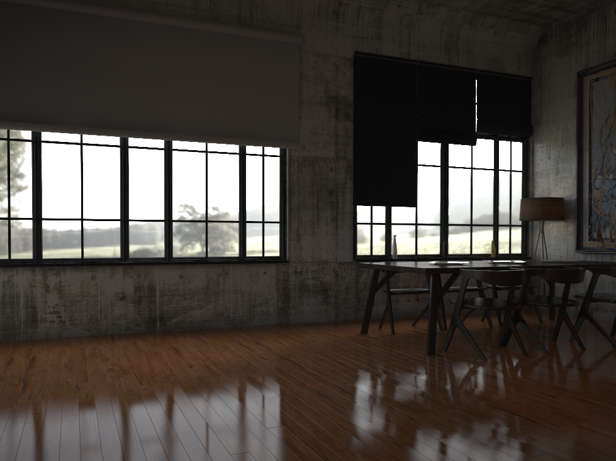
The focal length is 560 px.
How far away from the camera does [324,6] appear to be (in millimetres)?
8976

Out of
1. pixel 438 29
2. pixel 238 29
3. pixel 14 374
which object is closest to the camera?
pixel 14 374

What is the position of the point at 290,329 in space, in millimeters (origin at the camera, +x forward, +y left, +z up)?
(8163, 259, -1460)

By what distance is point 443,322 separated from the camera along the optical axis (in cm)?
814

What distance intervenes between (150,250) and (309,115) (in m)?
3.25

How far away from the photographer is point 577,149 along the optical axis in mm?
9610

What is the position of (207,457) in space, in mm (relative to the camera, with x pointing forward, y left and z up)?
(3325, 610, -1378)

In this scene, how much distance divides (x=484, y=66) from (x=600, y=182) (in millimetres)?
2900

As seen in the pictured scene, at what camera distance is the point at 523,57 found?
10616 mm

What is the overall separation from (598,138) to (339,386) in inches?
273

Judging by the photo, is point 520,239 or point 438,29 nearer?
point 438,29

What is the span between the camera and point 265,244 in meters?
8.68

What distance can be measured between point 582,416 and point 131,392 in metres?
3.63

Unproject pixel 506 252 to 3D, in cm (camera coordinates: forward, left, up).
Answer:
(1055, -376, -42)

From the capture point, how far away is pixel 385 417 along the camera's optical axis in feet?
13.5

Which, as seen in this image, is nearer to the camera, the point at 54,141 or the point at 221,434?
the point at 221,434

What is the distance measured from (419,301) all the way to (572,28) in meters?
5.49

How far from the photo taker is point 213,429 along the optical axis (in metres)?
3.81

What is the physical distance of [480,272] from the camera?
6149 millimetres

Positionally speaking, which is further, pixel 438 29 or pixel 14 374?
pixel 438 29

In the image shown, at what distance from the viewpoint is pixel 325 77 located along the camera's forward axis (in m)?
9.01

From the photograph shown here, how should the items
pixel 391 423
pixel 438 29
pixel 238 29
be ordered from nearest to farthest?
pixel 391 423 < pixel 238 29 < pixel 438 29

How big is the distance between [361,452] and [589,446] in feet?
4.83
